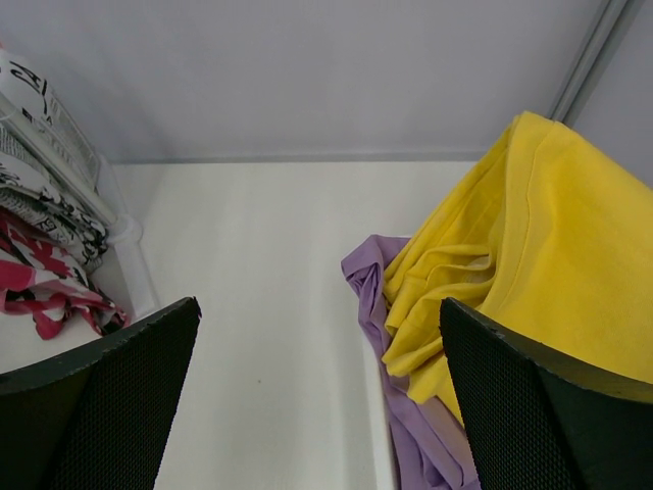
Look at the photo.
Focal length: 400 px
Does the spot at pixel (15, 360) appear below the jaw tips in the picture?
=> yes
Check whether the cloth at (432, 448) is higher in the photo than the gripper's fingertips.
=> no
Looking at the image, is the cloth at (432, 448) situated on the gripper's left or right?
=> right
